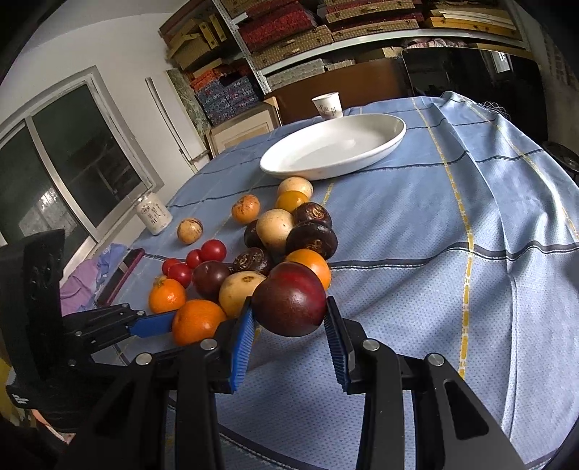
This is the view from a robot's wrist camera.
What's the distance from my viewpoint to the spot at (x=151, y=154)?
124.9 centimetres
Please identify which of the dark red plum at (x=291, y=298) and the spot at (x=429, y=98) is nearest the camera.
the dark red plum at (x=291, y=298)
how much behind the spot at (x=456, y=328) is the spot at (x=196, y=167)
148.3 centimetres
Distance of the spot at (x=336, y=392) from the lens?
10.8 centimetres
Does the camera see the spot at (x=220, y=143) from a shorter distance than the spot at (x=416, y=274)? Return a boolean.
false
